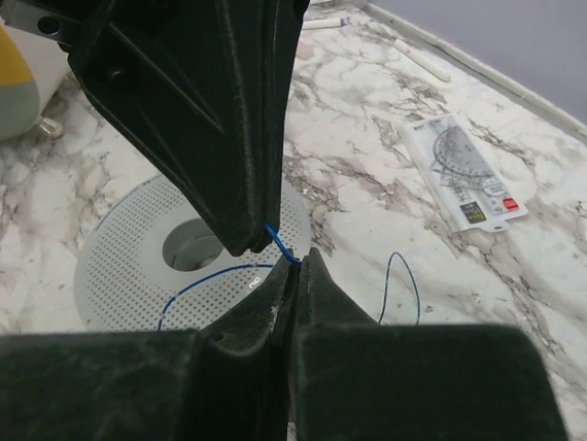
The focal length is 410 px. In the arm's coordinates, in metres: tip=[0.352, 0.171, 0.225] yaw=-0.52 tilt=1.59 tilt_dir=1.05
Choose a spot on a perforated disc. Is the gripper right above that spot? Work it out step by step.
Perforated disc: pixel (134, 265)
Spot straight below the gripper: (330, 412)
Gap right in the picture ~ -0.156 m
Gap up in the picture ~ 0.098 m
Picture right, in the arm's axes = (cos(yaw), sin(yaw)) = (cos(-0.52), sin(-0.52)) = (0.868, -0.497)
Picture up, in the arm's axes = (-sin(yaw), cos(yaw)) = (0.497, 0.868)
Move = gap right * picture right + gap up * picture up = -0.156 * (0.868, -0.497) + 0.098 * (0.497, 0.868) = (-0.087, 0.163) m
Target = tip + move = (0.352, 0.171) + (-0.087, 0.163) = (0.265, 0.334) m
Distance to move = sqrt((-0.087)**2 + 0.163**2) = 0.185 m
Lined up (within 0.02 m)? 0.185 >= 0.02, so no
